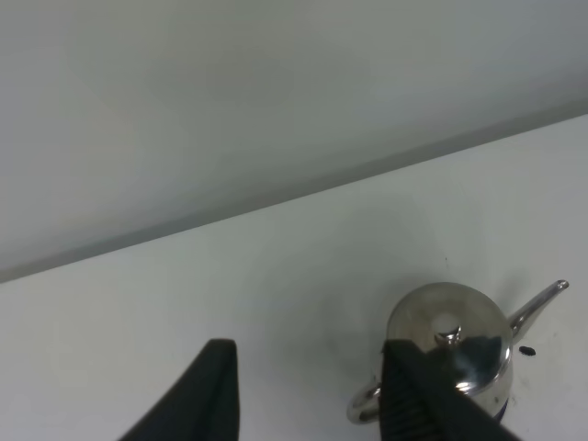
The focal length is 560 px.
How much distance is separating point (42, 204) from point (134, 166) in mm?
91

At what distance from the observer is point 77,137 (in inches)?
17.56

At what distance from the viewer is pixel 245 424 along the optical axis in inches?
16.42

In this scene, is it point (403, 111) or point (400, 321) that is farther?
point (403, 111)

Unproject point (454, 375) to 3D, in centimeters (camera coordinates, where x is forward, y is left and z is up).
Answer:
(31.9, -8.8, -8.6)

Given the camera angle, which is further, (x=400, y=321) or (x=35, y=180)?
(x=35, y=180)

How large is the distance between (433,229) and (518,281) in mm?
82

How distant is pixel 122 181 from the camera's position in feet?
1.658

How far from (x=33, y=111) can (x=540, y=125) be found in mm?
503

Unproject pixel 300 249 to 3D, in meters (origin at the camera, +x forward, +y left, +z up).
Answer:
(0.498, -0.002, -0.022)

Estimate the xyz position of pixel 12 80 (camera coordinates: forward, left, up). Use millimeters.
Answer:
(384, 196, 98)

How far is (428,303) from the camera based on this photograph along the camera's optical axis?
338 mm

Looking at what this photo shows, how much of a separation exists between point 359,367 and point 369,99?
23.5 centimetres

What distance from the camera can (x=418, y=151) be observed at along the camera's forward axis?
1.946ft

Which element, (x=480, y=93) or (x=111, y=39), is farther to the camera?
(x=480, y=93)

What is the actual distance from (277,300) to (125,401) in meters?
0.143

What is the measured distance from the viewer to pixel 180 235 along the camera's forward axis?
528 millimetres

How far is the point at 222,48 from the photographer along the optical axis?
40.9 cm

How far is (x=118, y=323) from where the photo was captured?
1.590 feet

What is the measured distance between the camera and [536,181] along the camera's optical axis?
50.0cm

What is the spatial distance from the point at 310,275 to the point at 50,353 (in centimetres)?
23.0
